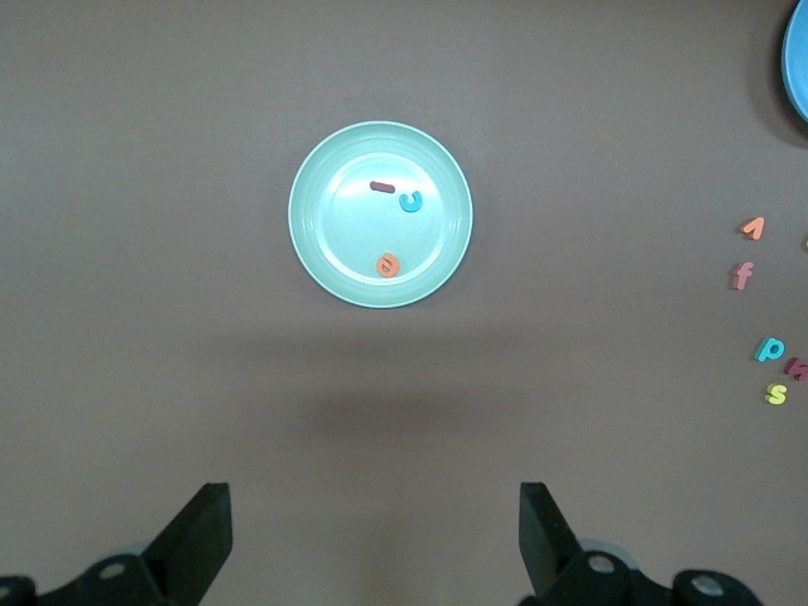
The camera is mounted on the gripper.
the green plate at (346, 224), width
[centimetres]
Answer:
Around 19.5 centimetres.
